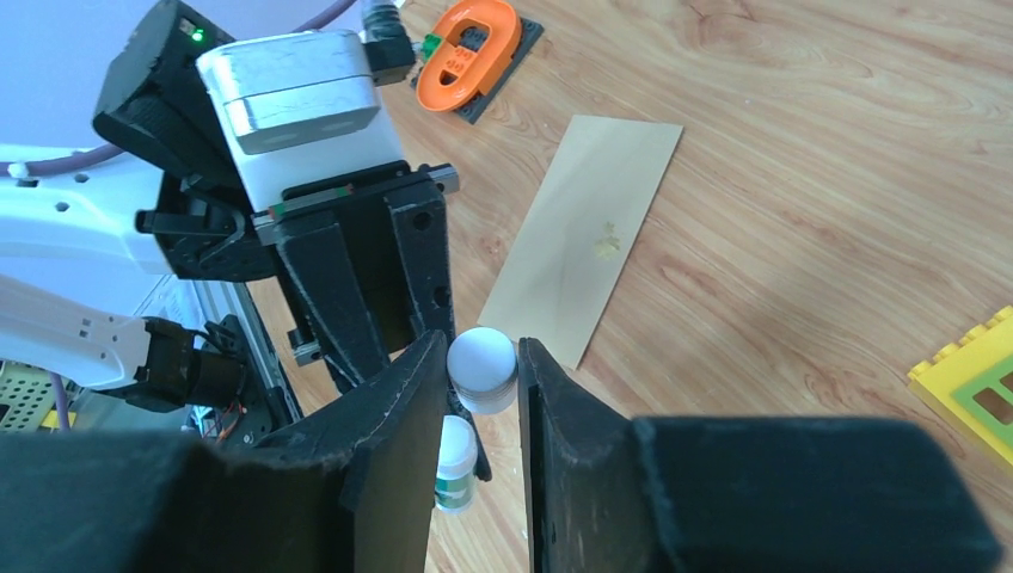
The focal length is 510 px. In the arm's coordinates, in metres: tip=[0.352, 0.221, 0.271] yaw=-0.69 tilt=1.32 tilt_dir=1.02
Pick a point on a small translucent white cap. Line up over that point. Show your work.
Small translucent white cap: pixel (483, 355)
Where the gripper would land: (481, 345)
Offset right in the image ≈ 0.004 m
Offset up in the image ≈ -0.005 m
Image right, in the arm's axes = (cos(yaw), sin(yaw)) = (cos(-0.69), sin(-0.69)) = (0.771, -0.637)
Image up, in the arm's axes = (-sin(yaw), cos(yaw)) = (0.637, 0.771)
Move = offset right × image right + offset up × image up = 0.004 × (0.771, -0.637) + (-0.005) × (0.637, 0.771) = (0.000, -0.006) m
New position = tip + move = (0.352, 0.221) + (0.000, -0.006) = (0.352, 0.215) m
Distance to move = √(0.000² + (-0.006)²) = 0.006 m
Lined up before the move (within 0.02 m)? 0.006 < 0.02, so yes
